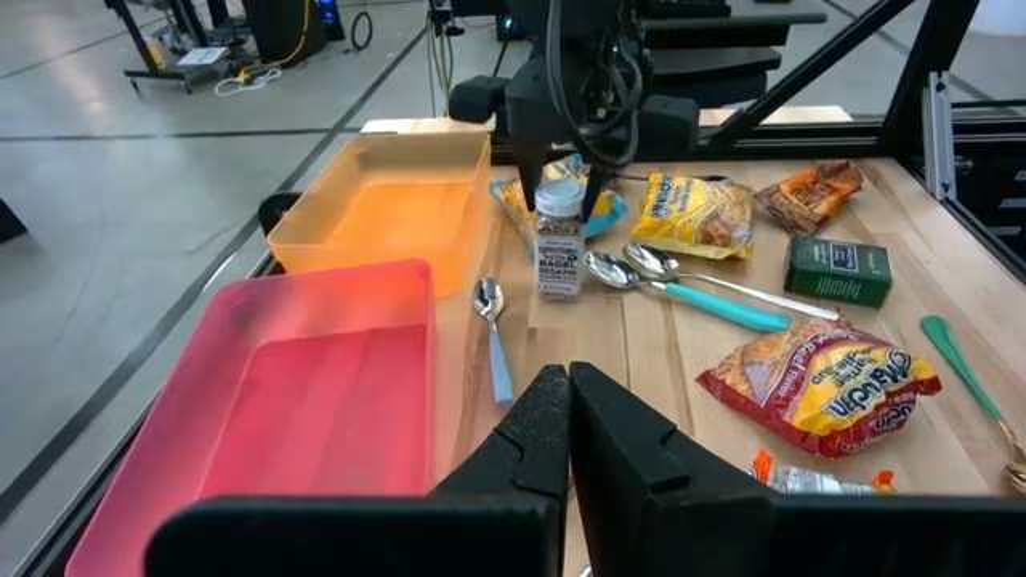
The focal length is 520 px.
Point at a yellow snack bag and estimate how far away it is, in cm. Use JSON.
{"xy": [691, 215], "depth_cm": 53.1}
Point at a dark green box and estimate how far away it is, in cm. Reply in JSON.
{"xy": [836, 268], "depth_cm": 45.9}
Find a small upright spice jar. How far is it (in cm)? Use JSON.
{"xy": [558, 241], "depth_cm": 45.0}
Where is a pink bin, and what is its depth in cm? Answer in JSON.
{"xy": [305, 382], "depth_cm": 44.4}
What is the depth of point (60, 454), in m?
1.556
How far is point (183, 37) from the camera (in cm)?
450.3
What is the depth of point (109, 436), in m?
1.597
